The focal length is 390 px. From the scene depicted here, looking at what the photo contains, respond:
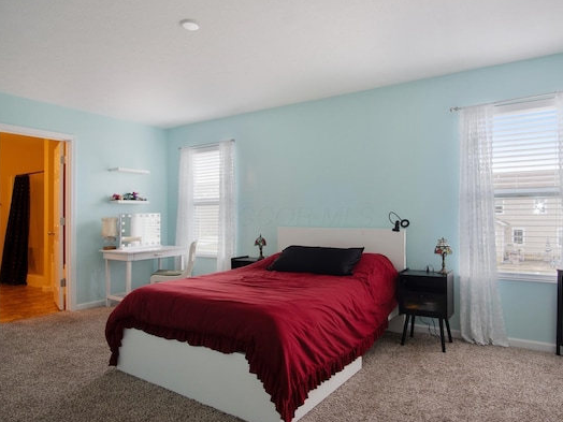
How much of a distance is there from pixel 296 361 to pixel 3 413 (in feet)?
5.92

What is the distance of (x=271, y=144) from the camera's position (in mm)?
5020

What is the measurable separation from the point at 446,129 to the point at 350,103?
1.11 m

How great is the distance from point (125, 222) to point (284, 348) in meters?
3.95

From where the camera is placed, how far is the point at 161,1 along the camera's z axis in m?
2.59

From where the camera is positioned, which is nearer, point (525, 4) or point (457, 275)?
point (525, 4)

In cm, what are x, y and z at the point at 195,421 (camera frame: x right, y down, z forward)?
(-49, 121, 225)

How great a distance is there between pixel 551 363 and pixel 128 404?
3128 millimetres

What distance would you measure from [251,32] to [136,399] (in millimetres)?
2707

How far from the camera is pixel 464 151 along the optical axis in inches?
140

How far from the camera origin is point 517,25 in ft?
9.07

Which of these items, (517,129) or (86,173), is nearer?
(517,129)

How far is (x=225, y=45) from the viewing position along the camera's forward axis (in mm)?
3222

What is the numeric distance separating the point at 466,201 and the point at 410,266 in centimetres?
87

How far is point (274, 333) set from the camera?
2.09m

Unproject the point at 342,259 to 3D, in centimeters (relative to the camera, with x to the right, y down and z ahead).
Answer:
(57, 45, 358)

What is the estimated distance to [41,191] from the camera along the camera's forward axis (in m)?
6.93

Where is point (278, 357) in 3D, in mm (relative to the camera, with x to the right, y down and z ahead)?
(-11, 769, 2029)

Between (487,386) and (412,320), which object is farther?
(412,320)

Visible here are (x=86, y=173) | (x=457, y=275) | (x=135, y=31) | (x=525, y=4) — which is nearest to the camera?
(x=525, y=4)

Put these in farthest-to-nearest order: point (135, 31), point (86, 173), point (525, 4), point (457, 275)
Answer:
point (86, 173) > point (457, 275) > point (135, 31) > point (525, 4)

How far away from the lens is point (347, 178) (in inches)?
171

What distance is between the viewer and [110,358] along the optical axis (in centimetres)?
318
